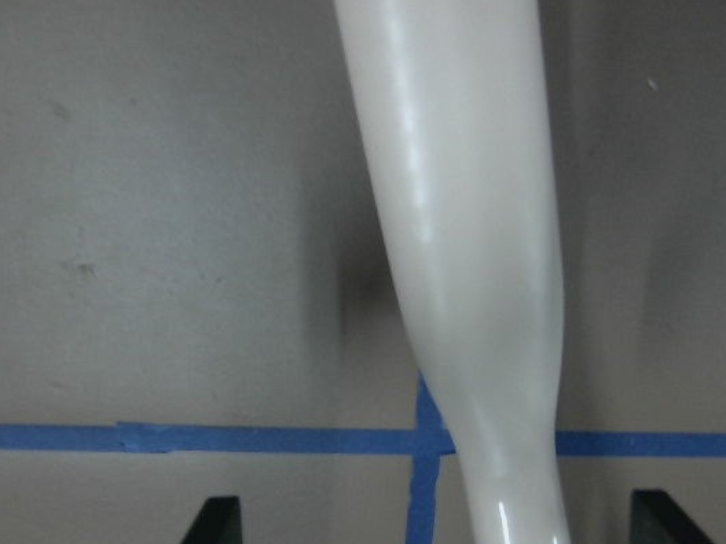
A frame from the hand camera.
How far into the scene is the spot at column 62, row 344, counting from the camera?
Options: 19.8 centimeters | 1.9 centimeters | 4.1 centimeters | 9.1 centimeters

19.8 centimeters

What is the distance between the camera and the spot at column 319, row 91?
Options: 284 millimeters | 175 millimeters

175 millimeters

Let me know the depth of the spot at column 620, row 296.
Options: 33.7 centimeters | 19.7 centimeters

19.7 centimeters

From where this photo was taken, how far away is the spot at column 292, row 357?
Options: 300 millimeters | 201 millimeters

201 millimeters

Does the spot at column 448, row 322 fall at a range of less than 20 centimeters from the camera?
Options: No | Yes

Yes

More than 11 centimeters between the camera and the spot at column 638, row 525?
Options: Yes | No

Yes

